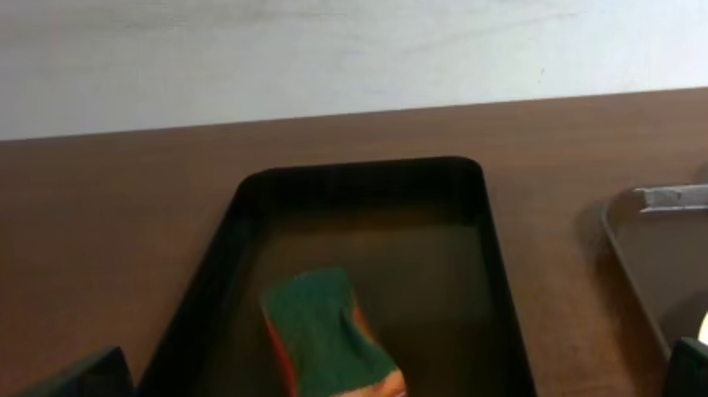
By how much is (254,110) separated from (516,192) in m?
0.339

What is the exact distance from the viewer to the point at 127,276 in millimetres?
421

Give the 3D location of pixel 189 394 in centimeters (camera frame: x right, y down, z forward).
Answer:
(-8.9, 10.7, 30.8)

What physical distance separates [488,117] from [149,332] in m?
0.395

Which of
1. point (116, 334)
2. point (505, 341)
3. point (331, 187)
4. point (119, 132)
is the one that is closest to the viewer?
point (505, 341)

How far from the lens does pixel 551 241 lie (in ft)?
1.252

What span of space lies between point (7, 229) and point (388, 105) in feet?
1.288

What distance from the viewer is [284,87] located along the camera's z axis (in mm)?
629

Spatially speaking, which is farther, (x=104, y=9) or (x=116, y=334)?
(x=104, y=9)

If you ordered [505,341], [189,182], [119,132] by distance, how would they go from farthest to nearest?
[119,132] → [189,182] → [505,341]

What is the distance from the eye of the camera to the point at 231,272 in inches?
15.25

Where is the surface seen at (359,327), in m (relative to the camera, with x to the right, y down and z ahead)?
(0.004, 0.071, 0.301)

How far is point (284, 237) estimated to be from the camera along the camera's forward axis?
42.6 centimetres

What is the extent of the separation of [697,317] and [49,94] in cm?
69.3

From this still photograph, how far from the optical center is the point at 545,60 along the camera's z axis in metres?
0.583

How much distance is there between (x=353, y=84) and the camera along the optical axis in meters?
0.620

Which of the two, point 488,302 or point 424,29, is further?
point 424,29

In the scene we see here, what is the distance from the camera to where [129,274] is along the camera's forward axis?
0.423 meters

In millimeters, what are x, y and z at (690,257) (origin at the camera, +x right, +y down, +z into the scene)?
(227, 40, 346)

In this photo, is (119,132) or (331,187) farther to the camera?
(119,132)

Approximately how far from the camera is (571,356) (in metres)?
0.290

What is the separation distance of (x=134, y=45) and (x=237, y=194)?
0.985 feet

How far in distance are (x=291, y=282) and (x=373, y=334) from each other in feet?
0.195
